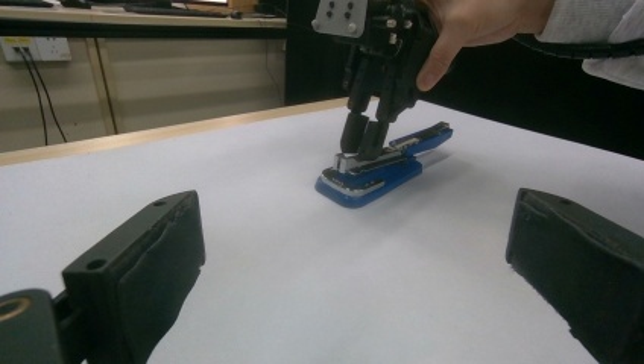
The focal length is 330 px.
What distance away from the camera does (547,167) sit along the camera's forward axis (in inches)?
17.40

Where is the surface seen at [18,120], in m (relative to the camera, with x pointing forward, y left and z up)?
(1.158, 1.073, 0.219)

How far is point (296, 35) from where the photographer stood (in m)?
1.468

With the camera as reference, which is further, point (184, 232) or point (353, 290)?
point (353, 290)

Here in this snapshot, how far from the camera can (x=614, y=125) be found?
721 millimetres

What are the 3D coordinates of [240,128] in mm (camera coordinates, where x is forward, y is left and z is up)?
(456, 113, 75)

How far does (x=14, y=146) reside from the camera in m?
1.176

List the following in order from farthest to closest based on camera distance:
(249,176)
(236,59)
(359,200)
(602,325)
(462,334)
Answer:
(236,59), (249,176), (359,200), (462,334), (602,325)

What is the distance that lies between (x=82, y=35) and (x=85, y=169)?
0.998 meters

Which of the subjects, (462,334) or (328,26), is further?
(328,26)

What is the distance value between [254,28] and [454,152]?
1233 millimetres

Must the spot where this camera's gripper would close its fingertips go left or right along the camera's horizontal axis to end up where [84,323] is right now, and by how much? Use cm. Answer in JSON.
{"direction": "left", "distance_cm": 5.2}

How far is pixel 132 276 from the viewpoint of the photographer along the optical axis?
62mm

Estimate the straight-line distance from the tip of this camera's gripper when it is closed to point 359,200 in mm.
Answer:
198

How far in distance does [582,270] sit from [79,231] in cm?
29.8

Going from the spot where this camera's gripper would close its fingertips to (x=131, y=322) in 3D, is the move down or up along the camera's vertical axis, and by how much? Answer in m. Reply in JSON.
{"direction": "down", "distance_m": 0.019}

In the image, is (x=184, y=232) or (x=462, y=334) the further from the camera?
(x=462, y=334)

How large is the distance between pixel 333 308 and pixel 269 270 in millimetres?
53

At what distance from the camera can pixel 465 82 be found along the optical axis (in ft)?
2.990

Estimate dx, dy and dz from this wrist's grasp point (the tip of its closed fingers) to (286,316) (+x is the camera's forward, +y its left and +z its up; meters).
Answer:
(0.086, 0.031, -0.074)

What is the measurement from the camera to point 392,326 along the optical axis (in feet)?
0.654

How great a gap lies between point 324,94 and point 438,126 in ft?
3.551

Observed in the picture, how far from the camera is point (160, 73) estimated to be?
4.566 ft

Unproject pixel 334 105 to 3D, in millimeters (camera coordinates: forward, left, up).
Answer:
(665, -26, 155)

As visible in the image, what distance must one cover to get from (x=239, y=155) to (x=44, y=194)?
7.14 inches

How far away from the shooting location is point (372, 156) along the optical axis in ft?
1.071

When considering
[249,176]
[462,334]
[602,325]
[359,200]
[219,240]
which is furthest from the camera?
[249,176]
